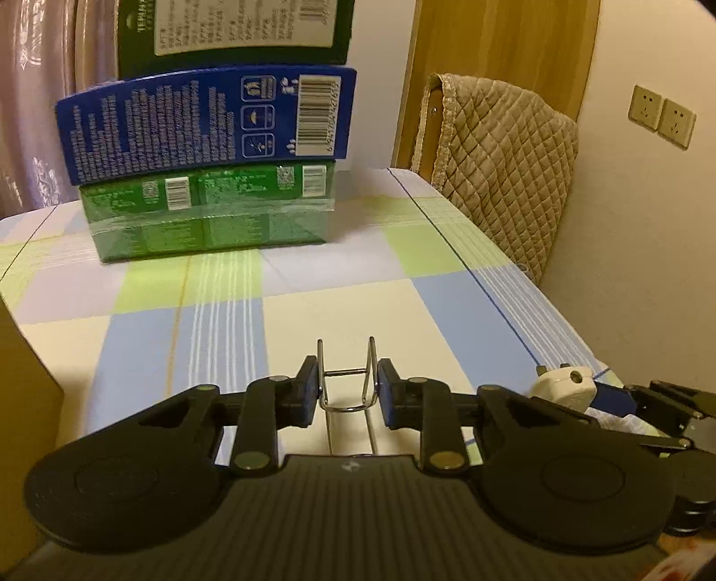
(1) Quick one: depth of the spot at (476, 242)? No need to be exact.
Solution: Somewhere near 40 cm.
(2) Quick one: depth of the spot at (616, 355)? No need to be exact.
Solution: Somewhere near 62 cm.
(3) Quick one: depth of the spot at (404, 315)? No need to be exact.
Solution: Somewhere near 29 cm.
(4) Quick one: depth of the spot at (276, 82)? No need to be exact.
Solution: Somewhere near 24 cm.
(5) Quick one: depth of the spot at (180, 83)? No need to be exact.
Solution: Somewhere near 21 cm.
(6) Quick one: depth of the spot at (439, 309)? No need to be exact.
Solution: Somewhere near 30 cm.
